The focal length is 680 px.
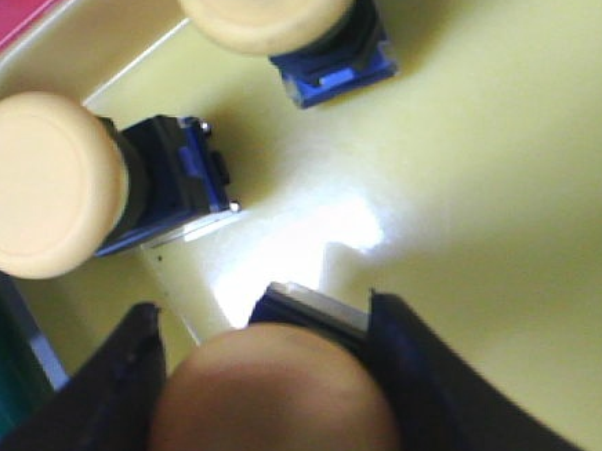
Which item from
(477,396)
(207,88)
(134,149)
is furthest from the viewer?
(207,88)

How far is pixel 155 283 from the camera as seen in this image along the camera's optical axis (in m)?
0.214

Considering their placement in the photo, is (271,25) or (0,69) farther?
(0,69)

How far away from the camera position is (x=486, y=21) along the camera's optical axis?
19.0 centimetres

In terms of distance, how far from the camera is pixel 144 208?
0.545 ft

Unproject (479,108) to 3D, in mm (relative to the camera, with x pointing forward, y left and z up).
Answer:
(192, -50, 33)

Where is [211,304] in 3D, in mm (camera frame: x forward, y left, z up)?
(212, 28, -24)

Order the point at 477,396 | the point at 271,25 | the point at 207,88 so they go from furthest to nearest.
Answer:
the point at 207,88 → the point at 271,25 → the point at 477,396

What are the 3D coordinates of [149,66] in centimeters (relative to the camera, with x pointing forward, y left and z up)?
(21.3, 4.9, 5.1)

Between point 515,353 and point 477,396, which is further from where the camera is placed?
point 515,353

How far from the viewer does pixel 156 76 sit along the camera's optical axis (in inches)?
8.39

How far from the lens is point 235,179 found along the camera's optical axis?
20.9cm

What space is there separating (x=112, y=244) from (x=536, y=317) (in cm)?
11.5

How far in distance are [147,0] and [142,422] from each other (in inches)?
5.64

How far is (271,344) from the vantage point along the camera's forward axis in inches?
3.79

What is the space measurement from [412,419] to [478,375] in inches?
0.40

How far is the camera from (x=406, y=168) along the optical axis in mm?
197

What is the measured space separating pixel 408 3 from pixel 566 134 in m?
0.057

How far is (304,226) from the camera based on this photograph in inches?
8.06

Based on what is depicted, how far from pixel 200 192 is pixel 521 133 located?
0.089 meters

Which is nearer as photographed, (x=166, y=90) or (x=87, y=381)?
(x=87, y=381)

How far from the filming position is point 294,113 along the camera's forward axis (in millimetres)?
204

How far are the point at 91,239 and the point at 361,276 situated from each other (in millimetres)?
89
